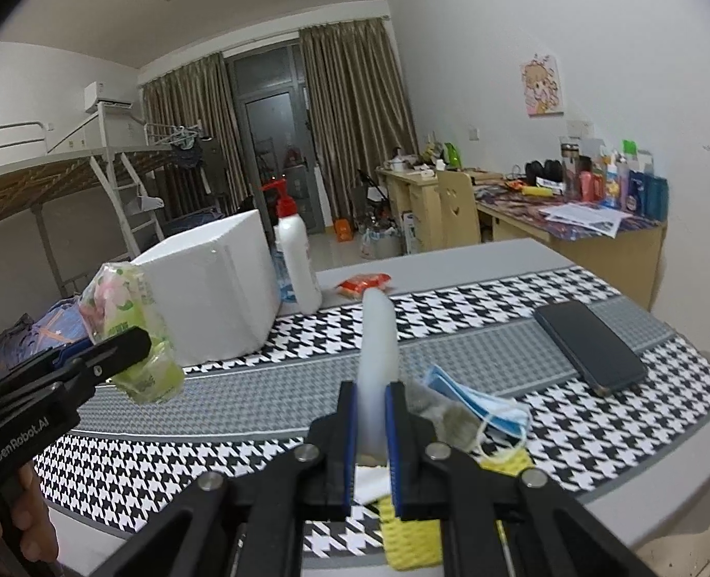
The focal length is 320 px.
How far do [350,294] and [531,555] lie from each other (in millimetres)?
459

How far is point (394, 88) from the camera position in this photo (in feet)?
10.889

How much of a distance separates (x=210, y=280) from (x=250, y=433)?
18.0 centimetres

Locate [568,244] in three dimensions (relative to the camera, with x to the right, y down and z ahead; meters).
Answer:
(0.509, -0.115, 0.630)

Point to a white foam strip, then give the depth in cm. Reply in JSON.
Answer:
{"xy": [378, 350], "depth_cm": 13.0}

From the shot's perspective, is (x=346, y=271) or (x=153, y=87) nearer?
(x=346, y=271)

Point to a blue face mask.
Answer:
(478, 404)

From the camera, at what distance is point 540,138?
4.266 feet

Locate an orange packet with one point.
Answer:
(365, 284)

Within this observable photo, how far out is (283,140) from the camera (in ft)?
12.057

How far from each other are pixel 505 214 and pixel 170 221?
3905 mm

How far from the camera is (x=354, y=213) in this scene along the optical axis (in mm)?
3772

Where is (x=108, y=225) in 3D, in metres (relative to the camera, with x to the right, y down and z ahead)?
(-2.592, -0.700, 2.530)

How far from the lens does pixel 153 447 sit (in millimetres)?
262

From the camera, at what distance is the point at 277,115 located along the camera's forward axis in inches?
139.42

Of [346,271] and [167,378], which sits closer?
[167,378]

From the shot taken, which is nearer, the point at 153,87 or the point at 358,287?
the point at 358,287

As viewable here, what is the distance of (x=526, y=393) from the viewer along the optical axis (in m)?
0.252

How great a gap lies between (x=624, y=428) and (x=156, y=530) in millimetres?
313

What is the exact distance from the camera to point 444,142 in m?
2.686

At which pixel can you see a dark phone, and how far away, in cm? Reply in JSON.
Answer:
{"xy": [589, 347], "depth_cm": 26.3}
